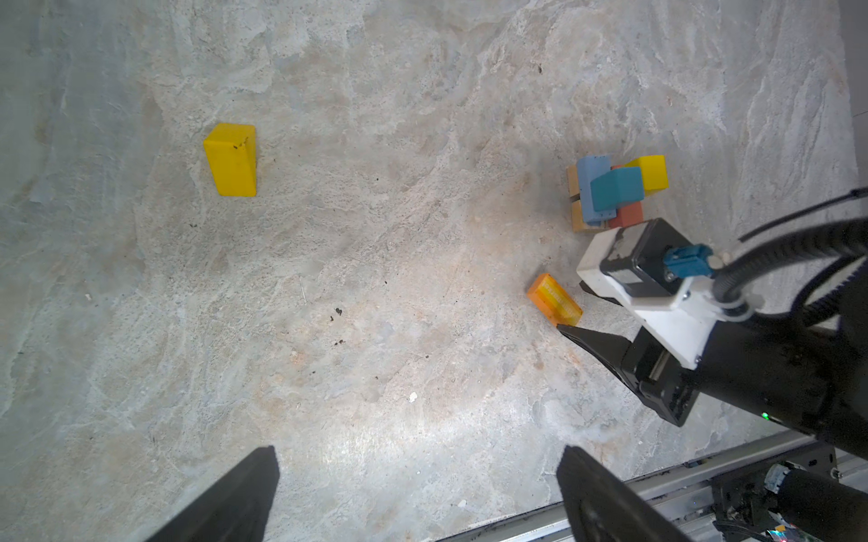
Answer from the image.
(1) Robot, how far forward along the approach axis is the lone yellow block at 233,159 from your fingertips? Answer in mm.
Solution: That'd be 196 millimetres.
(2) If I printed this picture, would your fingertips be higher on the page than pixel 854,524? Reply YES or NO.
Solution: YES.
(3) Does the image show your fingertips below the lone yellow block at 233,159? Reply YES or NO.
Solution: YES.
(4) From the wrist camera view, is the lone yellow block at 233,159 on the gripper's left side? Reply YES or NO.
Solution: YES
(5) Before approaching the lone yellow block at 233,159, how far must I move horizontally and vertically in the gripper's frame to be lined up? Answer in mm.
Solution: You'd move 144 millimetres left and 66 millimetres up.
